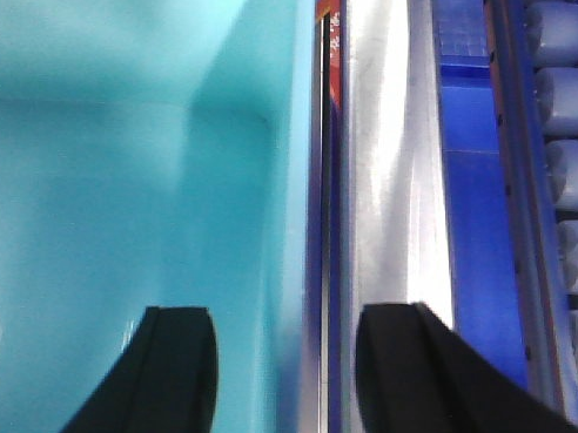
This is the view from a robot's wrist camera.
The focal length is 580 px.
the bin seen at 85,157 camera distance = 22.2 cm.
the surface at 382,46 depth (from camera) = 25.4 cm.
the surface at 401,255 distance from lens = 22.1 cm.
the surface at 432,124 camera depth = 23.4 cm.
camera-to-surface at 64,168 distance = 22.1 cm.
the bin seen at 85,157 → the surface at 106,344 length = 7.1 cm.
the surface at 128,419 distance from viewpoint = 8.1 cm.
